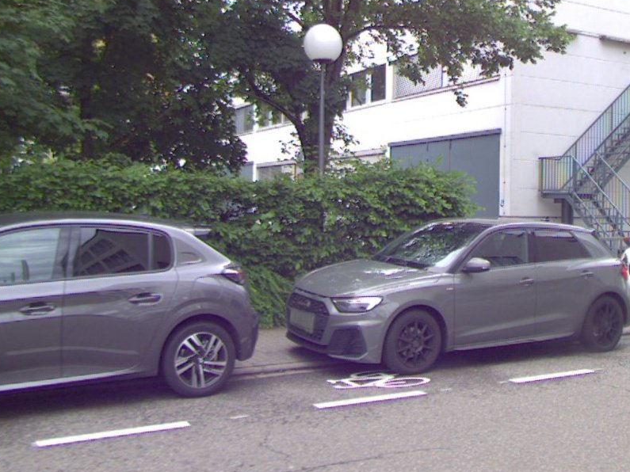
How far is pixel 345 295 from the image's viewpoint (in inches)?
289

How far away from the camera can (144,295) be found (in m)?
6.32

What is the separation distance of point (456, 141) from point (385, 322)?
54.1 feet

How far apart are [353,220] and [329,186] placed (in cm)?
59

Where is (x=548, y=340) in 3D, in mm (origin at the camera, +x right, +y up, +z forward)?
(2727, -1174, 8935)

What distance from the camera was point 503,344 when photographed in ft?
28.6

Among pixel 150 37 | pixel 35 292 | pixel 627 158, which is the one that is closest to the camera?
pixel 35 292

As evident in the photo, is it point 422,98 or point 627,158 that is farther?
point 422,98

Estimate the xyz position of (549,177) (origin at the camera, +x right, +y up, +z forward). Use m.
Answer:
(6.69, 1.61, 21.61)

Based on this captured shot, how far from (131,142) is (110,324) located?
11839mm

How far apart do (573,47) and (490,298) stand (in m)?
16.3

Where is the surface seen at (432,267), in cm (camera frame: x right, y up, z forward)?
(117, -30, 765)

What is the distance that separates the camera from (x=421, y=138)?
2470 cm

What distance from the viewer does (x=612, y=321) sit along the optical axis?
28.0 ft

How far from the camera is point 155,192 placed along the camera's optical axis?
30.7 ft

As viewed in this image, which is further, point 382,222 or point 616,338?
point 382,222

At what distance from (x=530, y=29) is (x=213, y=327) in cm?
787

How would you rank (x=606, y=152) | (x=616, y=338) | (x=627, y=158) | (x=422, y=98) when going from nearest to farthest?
(x=616, y=338)
(x=606, y=152)
(x=627, y=158)
(x=422, y=98)

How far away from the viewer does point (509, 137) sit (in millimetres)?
20991

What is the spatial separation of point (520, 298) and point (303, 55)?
6.20m

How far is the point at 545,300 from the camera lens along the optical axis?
808cm

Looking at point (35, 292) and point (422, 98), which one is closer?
point (35, 292)

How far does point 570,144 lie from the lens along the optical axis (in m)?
22.0
